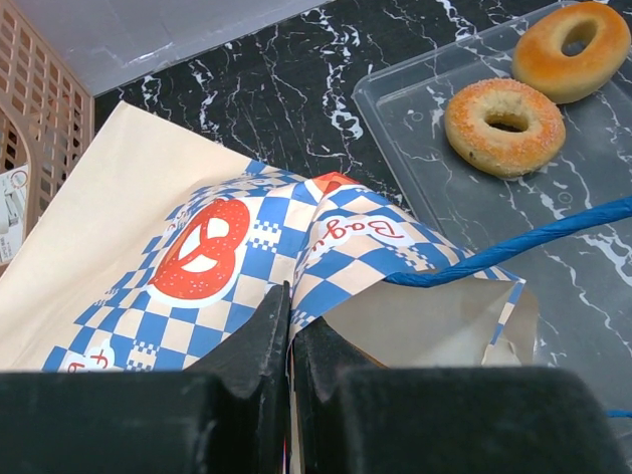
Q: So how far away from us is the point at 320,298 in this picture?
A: The distance between the camera and the point at 320,298 comes out to 4.5 inches.
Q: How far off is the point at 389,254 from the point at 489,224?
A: The direct distance between the point at 489,224 and the point at 389,254 works out to 10.7 inches.
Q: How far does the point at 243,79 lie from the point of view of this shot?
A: The point at 243,79 appears at a camera distance of 19.2 inches.
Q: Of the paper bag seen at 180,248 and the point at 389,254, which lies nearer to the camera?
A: Of the paper bag seen at 180,248 and the point at 389,254, nearest the camera position is the point at 389,254.
